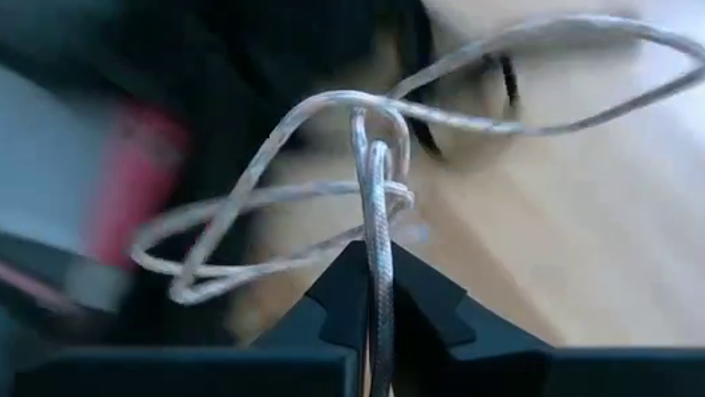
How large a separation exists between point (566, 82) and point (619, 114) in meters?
0.040

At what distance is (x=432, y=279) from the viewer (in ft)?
0.266

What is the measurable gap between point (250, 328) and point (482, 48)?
23.4 centimetres

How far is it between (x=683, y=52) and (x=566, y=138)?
108 mm

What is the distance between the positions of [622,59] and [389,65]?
0.161m

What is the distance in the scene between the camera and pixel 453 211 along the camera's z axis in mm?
270

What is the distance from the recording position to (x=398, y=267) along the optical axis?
0.087 m

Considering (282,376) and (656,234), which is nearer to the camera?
(282,376)

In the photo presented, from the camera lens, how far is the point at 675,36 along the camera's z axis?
0.301 m

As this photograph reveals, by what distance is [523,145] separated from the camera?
28.1 cm

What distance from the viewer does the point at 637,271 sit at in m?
0.272

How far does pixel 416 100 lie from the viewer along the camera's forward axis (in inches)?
11.08

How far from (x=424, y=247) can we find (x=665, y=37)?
225 millimetres

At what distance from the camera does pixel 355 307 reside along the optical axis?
0.070m

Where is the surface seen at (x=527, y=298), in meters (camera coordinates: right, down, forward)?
(0.105, 0.060, 0.264)

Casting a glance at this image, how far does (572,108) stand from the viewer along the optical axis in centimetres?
28.8

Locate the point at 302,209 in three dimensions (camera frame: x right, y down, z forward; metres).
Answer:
(-0.031, 0.006, 0.264)

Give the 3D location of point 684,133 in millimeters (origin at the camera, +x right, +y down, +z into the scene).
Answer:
(219, -43, 290)

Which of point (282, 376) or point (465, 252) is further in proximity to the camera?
point (465, 252)

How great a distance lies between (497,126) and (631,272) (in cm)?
12.1
